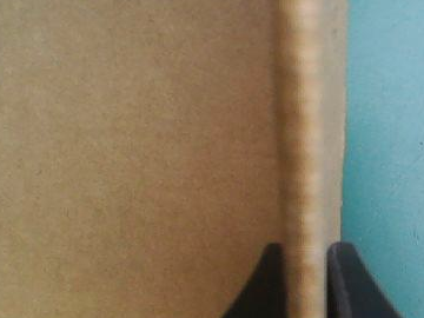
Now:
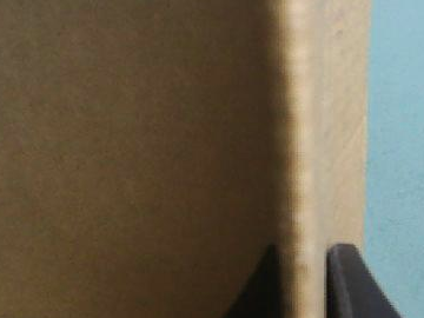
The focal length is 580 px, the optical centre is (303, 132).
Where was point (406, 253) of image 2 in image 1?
out of view
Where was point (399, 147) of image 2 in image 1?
out of view
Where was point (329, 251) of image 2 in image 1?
on the gripper
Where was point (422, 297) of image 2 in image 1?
out of view
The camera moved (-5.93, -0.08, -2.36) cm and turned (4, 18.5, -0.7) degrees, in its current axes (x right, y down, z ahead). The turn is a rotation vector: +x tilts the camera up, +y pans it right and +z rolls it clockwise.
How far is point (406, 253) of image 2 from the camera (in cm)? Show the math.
In image 1: out of view, so can't triangulate
Depth ~ 38.3 cm
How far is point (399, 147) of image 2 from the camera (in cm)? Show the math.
In image 1: out of view, so can't triangulate
Depth ~ 40.1 cm
